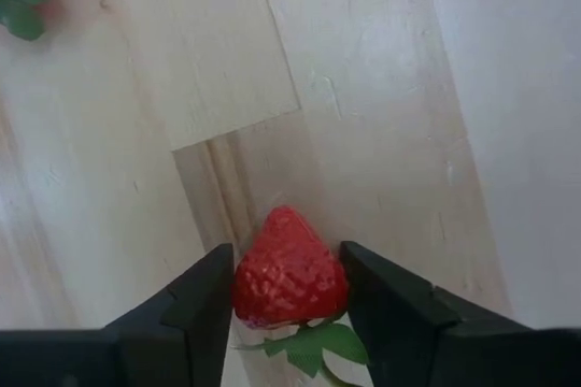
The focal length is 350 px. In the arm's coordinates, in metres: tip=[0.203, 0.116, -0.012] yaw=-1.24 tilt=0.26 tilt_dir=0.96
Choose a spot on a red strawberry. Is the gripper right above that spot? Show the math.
Red strawberry: pixel (287, 282)
Going straight down, the gripper lands at: (288, 255)
Gap right in the image ≈ 0.001 m
Gap up in the image ≈ -0.001 m
Image right, in the arm's axes = (cos(yaw), sin(yaw)) = (cos(-1.24), sin(-1.24)) = (0.325, -0.946)
Image up, in the arm's axes = (-sin(yaw), cos(yaw)) = (0.946, 0.325)
Move = gap right × image right + gap up × image up = 0.001 × (0.325, -0.946) + (-0.001) × (0.946, 0.325) = (-0.001, -0.001) m
Goal = tip + move = (0.203, 0.116) + (-0.001, -0.001) = (0.202, 0.115) m
Distance to move = √((-0.001)² + (-0.001)²) = 0.001 m
Lined up (within 0.02 m)? 0.001 < 0.02, so yes
